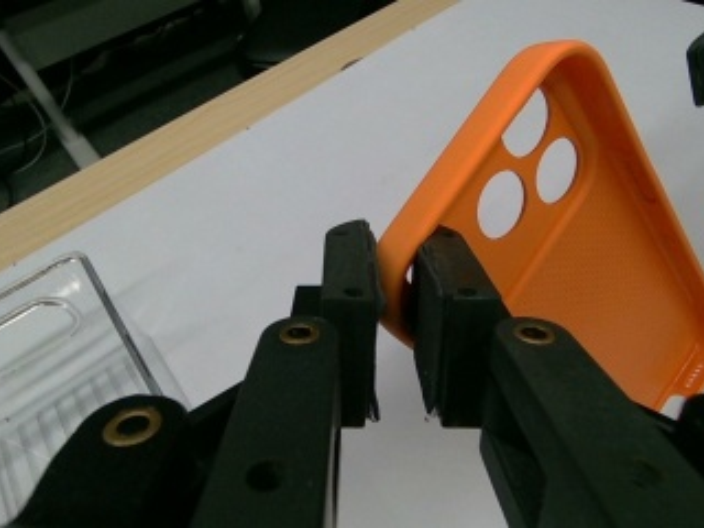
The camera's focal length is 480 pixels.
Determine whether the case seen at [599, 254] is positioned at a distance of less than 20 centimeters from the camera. yes
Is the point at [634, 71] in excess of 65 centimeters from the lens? no
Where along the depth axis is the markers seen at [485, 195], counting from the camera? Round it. I don't see the markers anywhere in the frame.
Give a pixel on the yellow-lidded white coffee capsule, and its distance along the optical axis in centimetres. I don't see any yellow-lidded white coffee capsule in this image.
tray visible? yes
